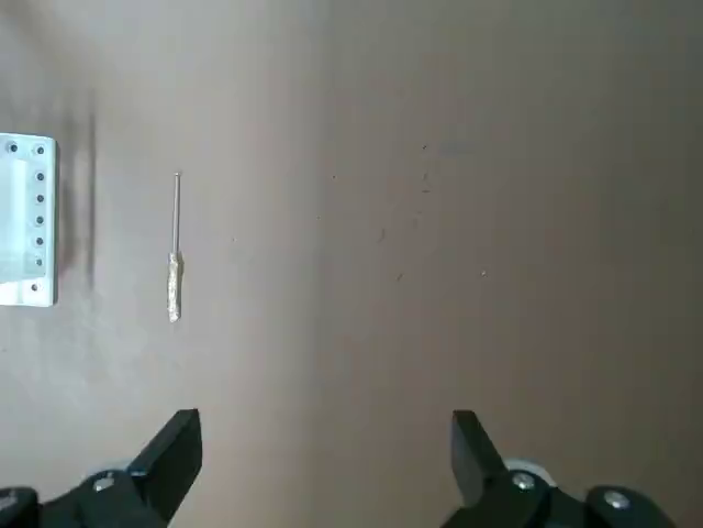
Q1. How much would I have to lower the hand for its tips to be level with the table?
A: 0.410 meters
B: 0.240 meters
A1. A

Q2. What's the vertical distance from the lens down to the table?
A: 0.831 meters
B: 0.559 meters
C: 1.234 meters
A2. B

